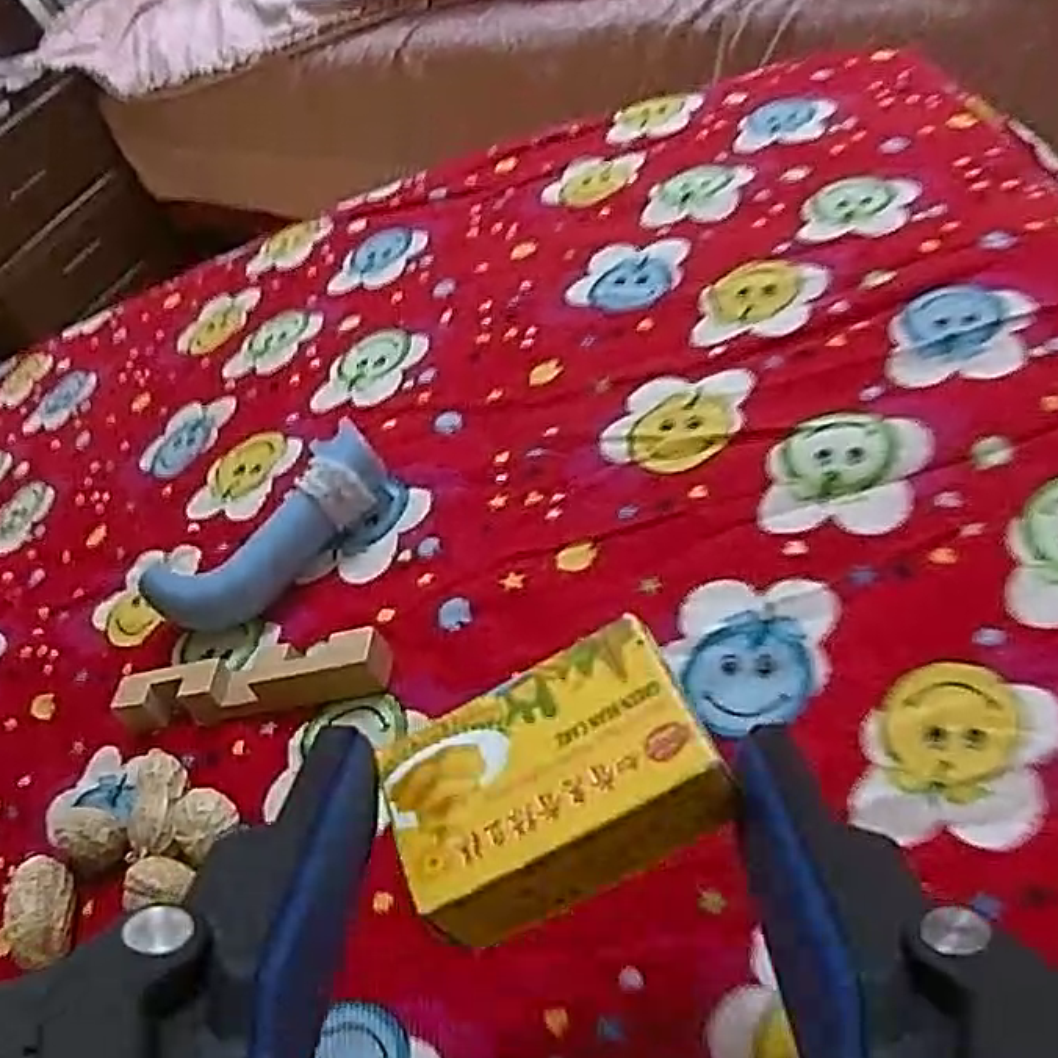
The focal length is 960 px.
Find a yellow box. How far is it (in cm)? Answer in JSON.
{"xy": [542, 792], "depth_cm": 10.9}
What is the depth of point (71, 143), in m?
1.618
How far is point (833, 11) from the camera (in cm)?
70.9
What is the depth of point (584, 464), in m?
0.237
